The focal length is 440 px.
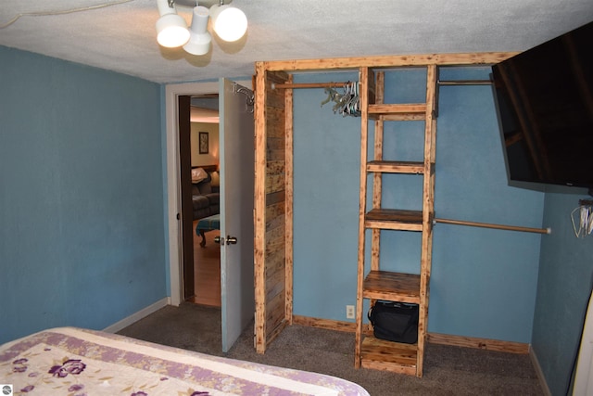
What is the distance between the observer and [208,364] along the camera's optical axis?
1.79m

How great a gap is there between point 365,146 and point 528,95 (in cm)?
111

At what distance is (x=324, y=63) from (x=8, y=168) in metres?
2.12

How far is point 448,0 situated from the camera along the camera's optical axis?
1.80 meters

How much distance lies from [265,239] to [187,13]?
173 centimetres

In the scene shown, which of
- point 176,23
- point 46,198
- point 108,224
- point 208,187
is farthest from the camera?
point 208,187

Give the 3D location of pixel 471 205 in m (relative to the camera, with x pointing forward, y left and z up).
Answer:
(3.34, -1.33, -0.06)

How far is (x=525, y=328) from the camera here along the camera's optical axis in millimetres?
3312

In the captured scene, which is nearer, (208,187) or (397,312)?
(397,312)

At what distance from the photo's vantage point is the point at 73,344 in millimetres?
1927

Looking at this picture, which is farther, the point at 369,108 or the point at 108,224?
the point at 108,224

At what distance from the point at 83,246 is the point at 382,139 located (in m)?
2.40

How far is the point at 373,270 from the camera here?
3.55 meters

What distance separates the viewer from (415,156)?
3414 millimetres

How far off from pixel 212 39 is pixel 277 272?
1.90 m

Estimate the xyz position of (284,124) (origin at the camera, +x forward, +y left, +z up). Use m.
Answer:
(3.62, 0.10, 0.60)

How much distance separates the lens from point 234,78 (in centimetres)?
381

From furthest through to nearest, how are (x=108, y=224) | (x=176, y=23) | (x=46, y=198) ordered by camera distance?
(x=108, y=224), (x=46, y=198), (x=176, y=23)

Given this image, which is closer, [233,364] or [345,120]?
[233,364]

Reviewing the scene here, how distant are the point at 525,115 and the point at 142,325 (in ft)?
10.8

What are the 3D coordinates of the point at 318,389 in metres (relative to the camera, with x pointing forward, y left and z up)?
(1.62, -0.08, -0.71)

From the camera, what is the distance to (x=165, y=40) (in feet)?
5.65

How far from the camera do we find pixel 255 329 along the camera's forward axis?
3285mm
